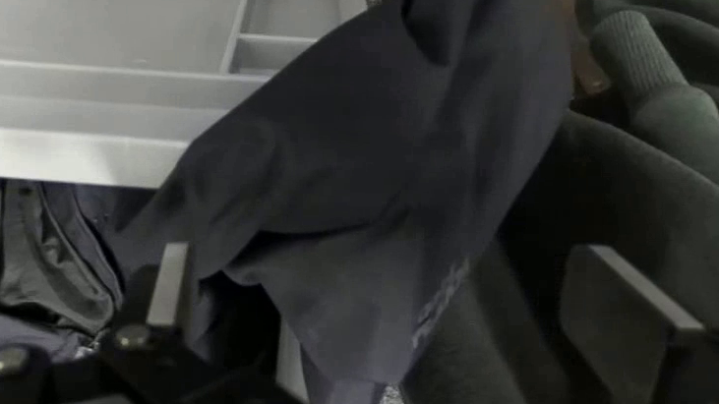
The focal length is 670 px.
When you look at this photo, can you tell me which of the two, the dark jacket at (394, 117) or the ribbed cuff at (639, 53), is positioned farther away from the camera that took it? ribbed cuff
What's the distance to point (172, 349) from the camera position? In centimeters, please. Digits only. 10.7
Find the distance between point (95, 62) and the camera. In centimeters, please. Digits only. 21.4
